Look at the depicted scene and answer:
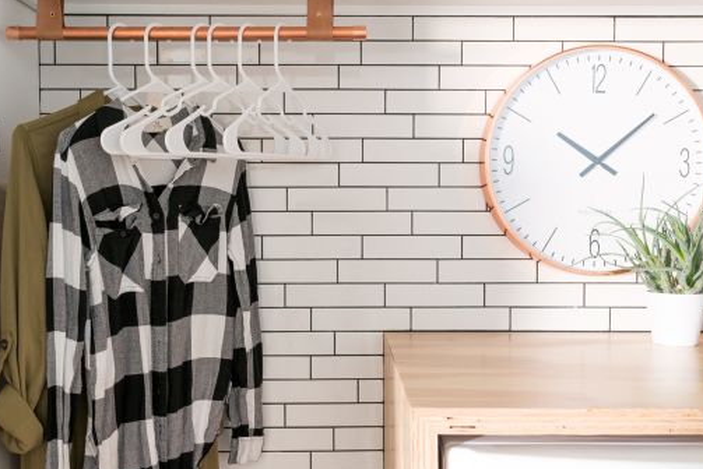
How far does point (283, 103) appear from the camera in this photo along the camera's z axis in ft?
6.34

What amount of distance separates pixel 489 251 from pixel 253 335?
61cm

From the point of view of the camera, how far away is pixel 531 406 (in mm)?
1237

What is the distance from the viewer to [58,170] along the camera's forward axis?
5.25 ft

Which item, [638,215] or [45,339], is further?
[638,215]

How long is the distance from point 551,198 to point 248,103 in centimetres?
77

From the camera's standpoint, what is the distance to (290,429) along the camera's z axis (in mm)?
1953

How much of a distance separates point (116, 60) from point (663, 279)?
1374 millimetres

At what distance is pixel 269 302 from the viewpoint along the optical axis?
1.95 m

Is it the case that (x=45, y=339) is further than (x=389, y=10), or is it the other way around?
(x=389, y=10)

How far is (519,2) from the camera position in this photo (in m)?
1.89

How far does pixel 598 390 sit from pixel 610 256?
66 cm

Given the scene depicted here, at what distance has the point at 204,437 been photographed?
5.84ft

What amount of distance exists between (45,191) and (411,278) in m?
0.86

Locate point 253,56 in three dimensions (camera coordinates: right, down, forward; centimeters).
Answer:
(-24, -43, 193)

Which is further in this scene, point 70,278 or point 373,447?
point 373,447

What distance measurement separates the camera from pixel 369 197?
1.95 metres

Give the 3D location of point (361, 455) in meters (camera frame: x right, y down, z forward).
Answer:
(0.02, 0.55, 1.96)

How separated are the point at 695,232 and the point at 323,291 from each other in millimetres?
891

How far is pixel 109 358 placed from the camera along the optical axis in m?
1.64

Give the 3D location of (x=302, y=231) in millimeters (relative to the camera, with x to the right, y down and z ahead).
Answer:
(-120, -8, 1950)
